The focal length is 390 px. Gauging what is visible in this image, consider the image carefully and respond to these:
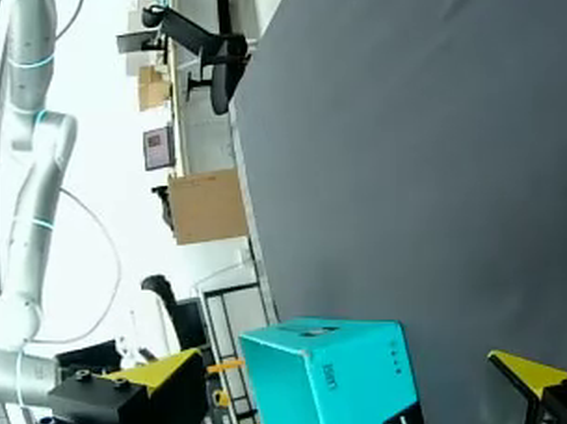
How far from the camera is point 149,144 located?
319.7cm

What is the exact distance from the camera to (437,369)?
1.538 feet

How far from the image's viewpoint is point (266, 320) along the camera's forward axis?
3455mm

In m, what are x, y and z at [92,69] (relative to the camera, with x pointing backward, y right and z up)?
(-3.329, -1.909, 1.349)

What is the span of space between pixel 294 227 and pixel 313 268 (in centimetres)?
10.9

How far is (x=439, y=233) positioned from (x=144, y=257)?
3047mm

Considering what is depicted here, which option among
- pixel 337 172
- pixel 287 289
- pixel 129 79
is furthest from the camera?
pixel 129 79

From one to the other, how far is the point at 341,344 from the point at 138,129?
131.00 inches

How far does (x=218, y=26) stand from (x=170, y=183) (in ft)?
7.39

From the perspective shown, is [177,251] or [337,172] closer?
[337,172]

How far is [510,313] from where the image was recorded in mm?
350

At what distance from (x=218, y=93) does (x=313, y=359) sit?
2.41 m

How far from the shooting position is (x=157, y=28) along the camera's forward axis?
10.090 ft

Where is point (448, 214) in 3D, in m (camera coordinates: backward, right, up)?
(-0.423, 0.189, -0.003)

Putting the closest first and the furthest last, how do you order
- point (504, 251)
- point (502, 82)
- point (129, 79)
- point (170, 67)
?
point (502, 82) < point (504, 251) < point (170, 67) < point (129, 79)

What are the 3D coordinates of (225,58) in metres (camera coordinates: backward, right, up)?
(-2.370, -0.392, 0.972)

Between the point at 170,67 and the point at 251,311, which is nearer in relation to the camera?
the point at 170,67

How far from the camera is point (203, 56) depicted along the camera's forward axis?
91.14 inches

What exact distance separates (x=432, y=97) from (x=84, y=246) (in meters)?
3.21

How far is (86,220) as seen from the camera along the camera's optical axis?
3047mm

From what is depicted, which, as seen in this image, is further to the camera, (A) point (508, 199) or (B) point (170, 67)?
(B) point (170, 67)

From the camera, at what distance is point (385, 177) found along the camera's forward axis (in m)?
0.53

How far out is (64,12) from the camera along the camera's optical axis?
333.1 centimetres
